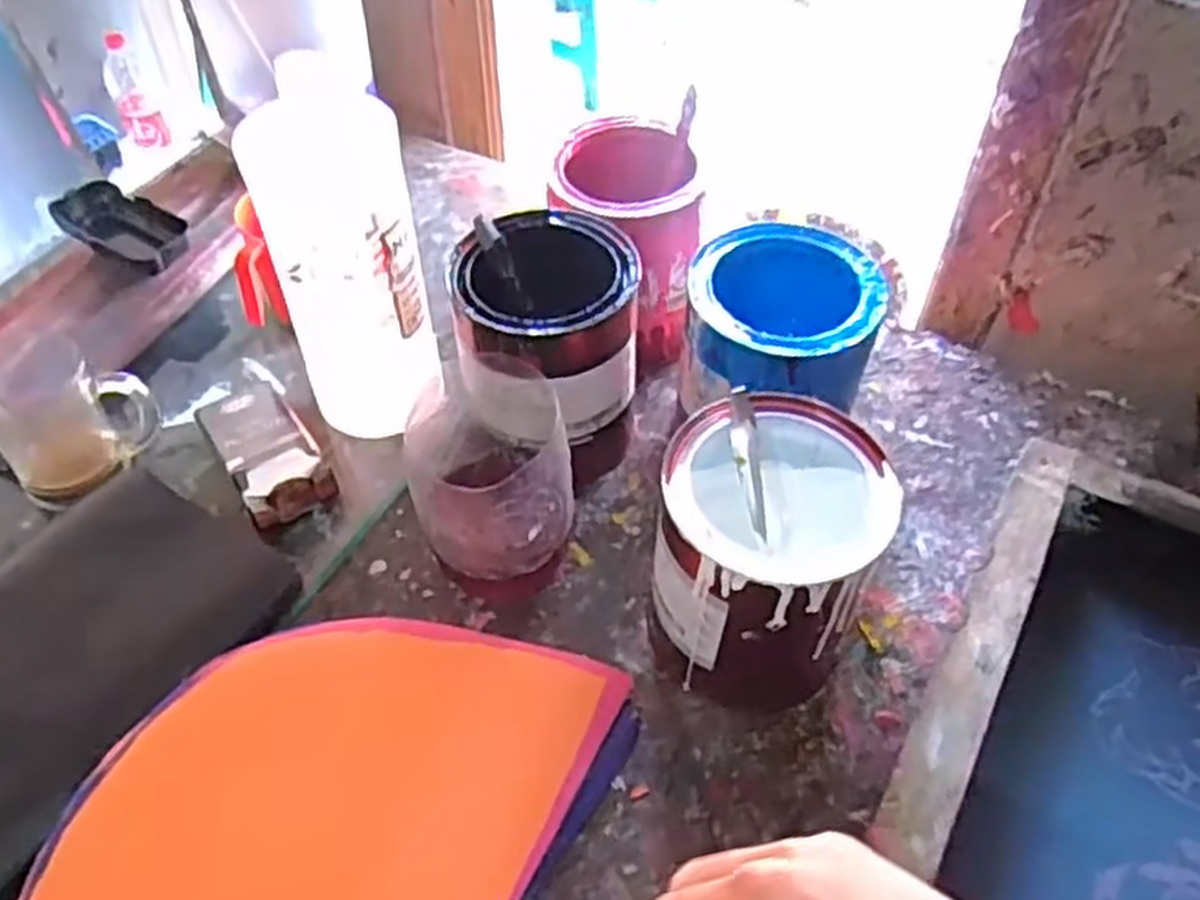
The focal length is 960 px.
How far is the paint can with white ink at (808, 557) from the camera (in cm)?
50.7
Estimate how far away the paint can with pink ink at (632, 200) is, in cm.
66.3
